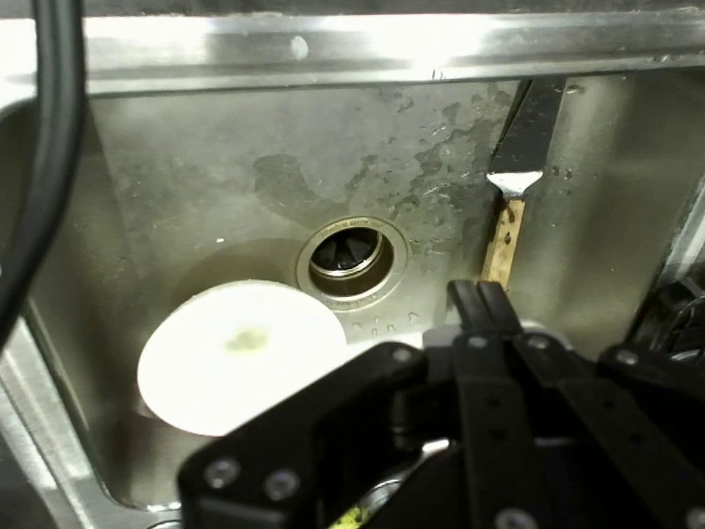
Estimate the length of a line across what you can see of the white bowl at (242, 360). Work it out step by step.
Real span ≈ 16.8 cm
Opposite edges: (145, 403), (318, 300)
Apparent span = √((318 - 145)² + (403 - 300)²) = 201 px
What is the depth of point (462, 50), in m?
0.282
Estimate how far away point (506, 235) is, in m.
0.539
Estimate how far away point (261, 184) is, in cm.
44.7
